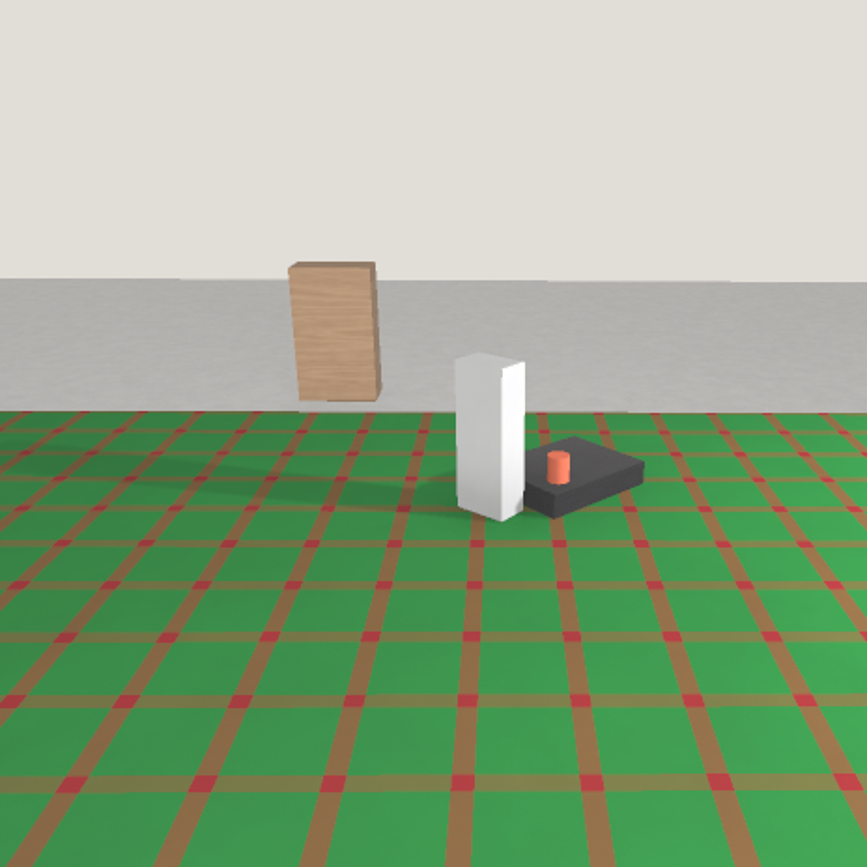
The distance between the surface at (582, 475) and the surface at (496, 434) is 0.077 metres.
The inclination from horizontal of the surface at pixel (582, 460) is 0 deg.
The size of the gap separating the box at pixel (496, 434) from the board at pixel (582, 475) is 0.006 metres.
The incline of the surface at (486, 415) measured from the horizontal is 90 deg.
